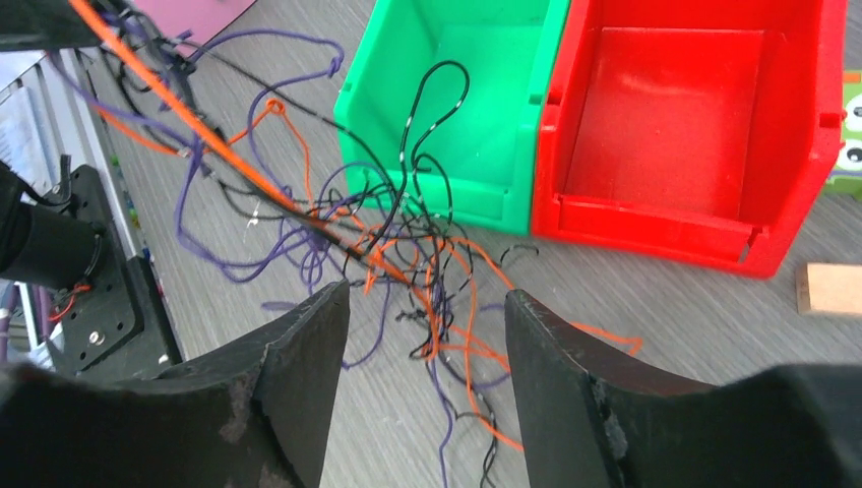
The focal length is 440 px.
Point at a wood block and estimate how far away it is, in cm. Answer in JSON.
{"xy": [827, 282], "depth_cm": 21.7}
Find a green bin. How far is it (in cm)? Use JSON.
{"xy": [498, 36], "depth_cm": 33.5}
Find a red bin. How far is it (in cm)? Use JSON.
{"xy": [686, 151], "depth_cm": 26.9}
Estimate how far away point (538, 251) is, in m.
0.280
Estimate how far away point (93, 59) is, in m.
0.508
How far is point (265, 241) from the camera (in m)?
0.346
